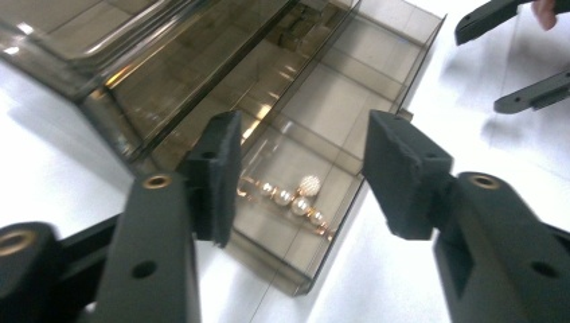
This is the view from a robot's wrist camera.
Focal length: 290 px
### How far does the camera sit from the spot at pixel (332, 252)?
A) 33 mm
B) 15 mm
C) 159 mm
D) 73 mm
C

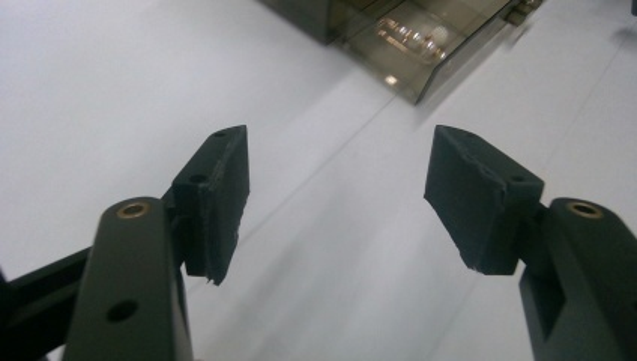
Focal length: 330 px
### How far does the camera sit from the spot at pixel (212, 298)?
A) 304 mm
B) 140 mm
B

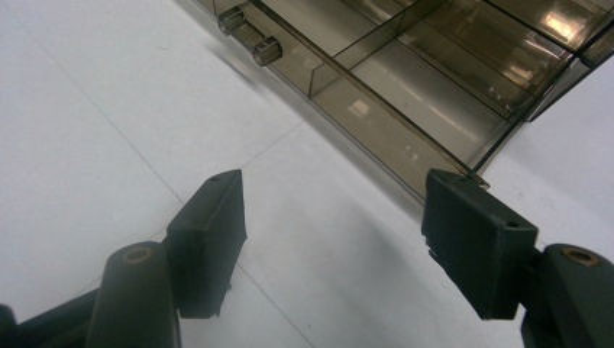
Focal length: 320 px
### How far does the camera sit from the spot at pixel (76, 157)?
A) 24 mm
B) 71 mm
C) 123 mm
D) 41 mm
C

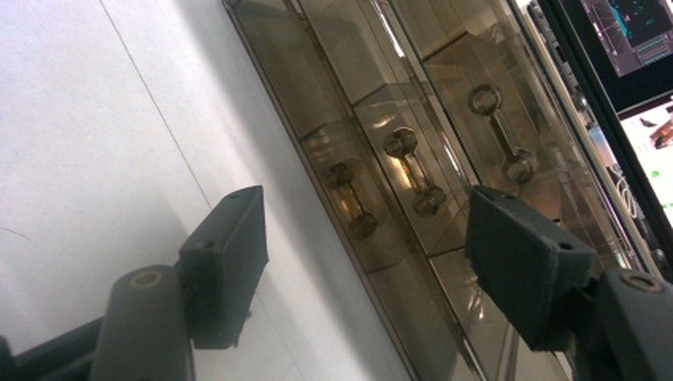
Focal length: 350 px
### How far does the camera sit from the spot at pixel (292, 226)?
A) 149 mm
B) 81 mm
A

